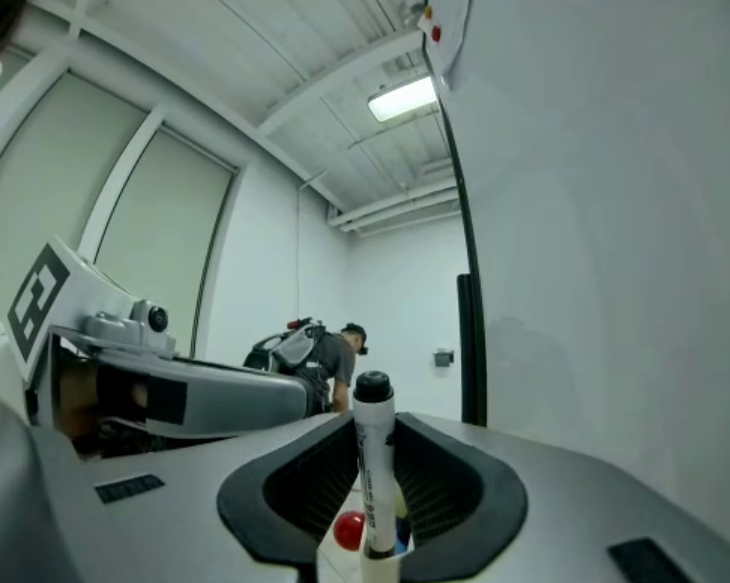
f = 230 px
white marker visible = Y
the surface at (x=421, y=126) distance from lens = 1.74 metres
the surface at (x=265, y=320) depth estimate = 1.74 metres
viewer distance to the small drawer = not visible
